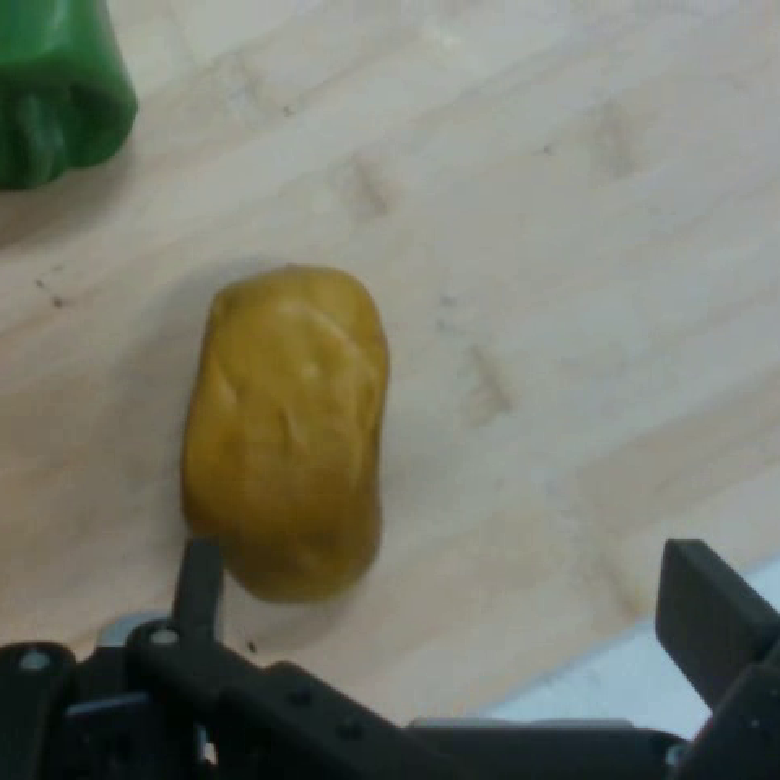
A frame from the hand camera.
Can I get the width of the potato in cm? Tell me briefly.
I'd put it at 5.1 centimetres.
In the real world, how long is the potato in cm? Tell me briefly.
Maybe 9.2 centimetres.
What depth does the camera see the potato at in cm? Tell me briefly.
Its depth is about 25.0 centimetres.
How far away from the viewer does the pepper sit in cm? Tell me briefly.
About 26.1 centimetres from the camera.
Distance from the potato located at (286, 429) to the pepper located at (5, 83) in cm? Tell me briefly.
The distance is about 11.8 centimetres.
